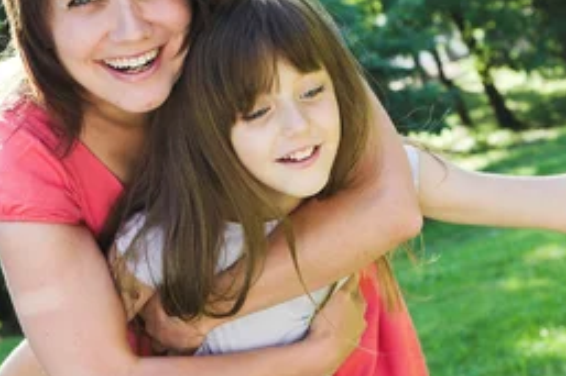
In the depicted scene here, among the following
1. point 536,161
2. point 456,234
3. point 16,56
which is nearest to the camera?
point 16,56

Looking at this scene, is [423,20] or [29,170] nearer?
[29,170]

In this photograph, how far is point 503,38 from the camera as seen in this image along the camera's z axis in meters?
23.5

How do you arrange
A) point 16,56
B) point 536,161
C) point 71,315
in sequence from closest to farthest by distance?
1. point 71,315
2. point 16,56
3. point 536,161

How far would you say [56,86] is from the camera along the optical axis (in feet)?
7.86

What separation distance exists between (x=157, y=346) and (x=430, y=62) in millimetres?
35958

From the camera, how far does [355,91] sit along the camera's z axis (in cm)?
249

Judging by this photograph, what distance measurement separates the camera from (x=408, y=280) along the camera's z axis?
32.3 ft

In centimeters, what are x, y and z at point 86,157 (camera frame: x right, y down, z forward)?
(-41, -6, 238)

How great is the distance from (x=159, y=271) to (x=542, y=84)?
100ft

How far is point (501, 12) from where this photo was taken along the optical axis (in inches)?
918

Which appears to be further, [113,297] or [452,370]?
[452,370]

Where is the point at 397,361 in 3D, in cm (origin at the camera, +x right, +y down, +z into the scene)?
(27, 41, 269)

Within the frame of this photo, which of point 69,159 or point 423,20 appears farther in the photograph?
point 423,20

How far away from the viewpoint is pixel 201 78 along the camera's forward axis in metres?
2.35

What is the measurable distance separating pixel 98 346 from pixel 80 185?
364 millimetres

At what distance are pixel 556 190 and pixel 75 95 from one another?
3.57ft

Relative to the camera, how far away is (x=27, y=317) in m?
2.19

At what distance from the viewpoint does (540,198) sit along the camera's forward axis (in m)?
2.58

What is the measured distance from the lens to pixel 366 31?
15046 millimetres

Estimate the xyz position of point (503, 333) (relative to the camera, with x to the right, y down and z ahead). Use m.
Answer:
(1.35, 0.89, 7.01)

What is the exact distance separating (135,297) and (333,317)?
1.35ft

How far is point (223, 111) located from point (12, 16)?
1.61ft
